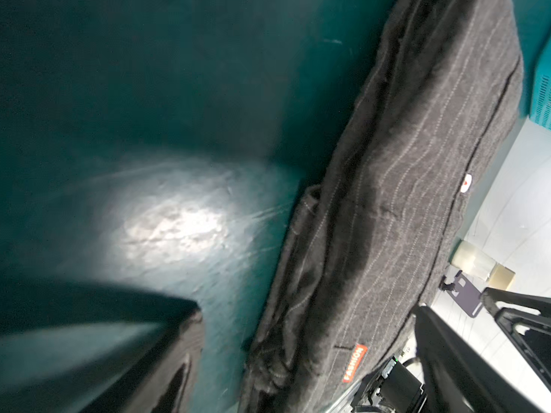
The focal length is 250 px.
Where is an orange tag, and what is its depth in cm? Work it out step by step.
Location: (360, 349)
Edges: (344, 382), (362, 345)
Span in pixels = √((362 - 344)² + (382 - 345)²) = 41 px
True span ≈ 2.3 cm
Distance from the camera = focal length × true span / span in pixels = 250 × 2.3 / 41 = 14.0 cm
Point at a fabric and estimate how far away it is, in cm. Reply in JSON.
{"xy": [375, 223], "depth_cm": 9.8}
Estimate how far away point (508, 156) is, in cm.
58.1
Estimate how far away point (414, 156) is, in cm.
10.1
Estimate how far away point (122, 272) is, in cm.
6.8
